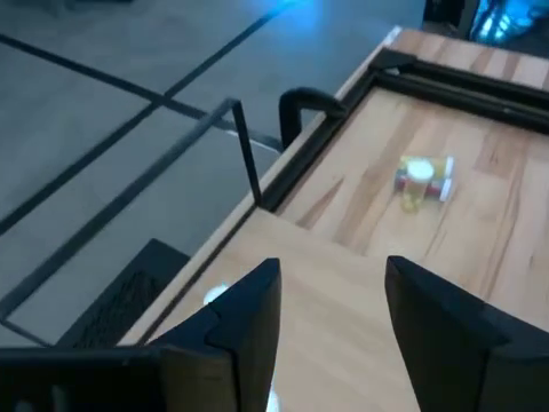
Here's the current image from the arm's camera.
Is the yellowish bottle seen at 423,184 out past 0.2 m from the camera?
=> Yep.
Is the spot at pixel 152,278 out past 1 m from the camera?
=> Nope.
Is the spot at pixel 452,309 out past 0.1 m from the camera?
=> Nope.
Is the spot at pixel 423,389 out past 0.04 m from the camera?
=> Yep.
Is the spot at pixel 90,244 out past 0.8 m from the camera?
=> Yep.
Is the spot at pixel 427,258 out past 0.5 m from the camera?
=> Nope.
